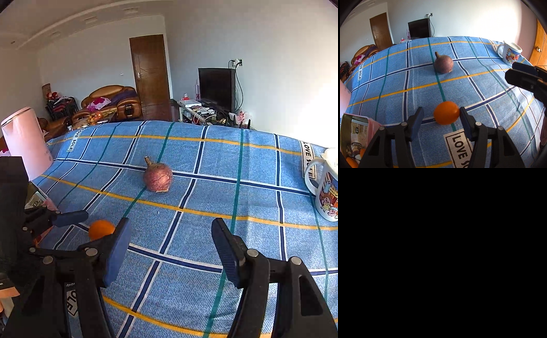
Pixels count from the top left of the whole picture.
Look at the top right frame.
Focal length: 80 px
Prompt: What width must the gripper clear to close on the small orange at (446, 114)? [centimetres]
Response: I'd estimate 3.7 centimetres.

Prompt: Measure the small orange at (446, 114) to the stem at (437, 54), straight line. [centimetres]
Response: My estimate is 13.5 centimetres.

